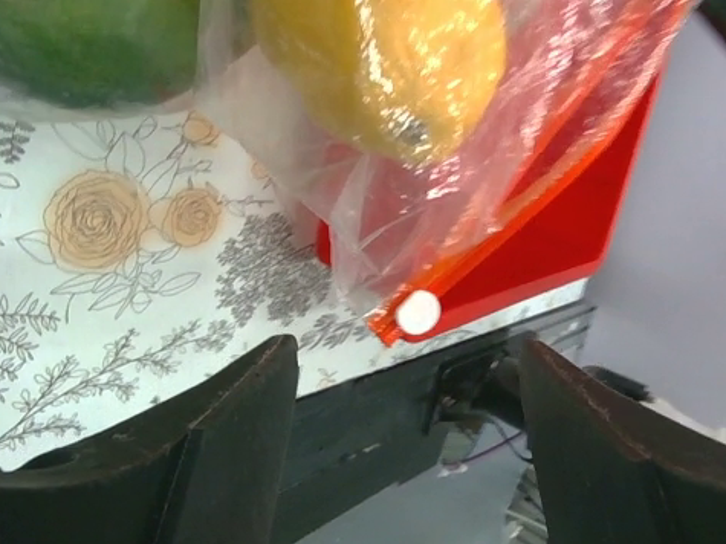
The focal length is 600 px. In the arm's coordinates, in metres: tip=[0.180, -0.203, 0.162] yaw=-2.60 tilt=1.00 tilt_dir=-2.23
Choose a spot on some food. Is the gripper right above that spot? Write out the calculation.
Food: pixel (81, 23)
Going straight down, the gripper lands at: (87, 207)
Offset right in the picture ≈ -0.018 m
Offset up in the picture ≈ 0.071 m
Picture right, in the arm's axes = (cos(yaw), sin(yaw)) = (cos(-2.60), sin(-2.60)) = (-0.857, -0.516)
Picture up, in the arm's axes = (-sin(yaw), cos(yaw)) = (0.516, -0.857)
Move = offset right × picture right + offset up × picture up = -0.018 × (-0.857, -0.516) + 0.071 × (0.516, -0.857) = (0.052, -0.052) m
Target = tip + move = (0.180, -0.203) + (0.052, -0.052) = (0.232, -0.255) m
Distance to move = √(0.052² + (-0.052)²) = 0.074 m
Lined up (within 0.02 m)? 0.074 ≥ 0.02, so no
